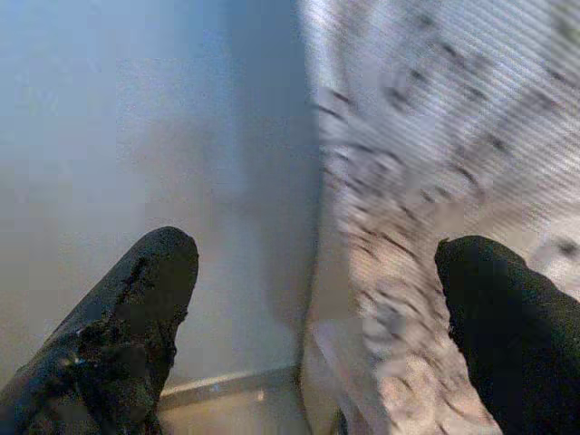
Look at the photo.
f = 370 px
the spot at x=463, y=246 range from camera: 0.095 m
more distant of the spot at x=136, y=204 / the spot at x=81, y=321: the spot at x=136, y=204
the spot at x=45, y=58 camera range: 0.224 m
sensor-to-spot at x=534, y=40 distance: 0.089 m
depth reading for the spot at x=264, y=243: 0.404 m
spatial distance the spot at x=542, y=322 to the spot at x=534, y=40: 0.068 m
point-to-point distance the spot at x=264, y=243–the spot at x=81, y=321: 0.343 m
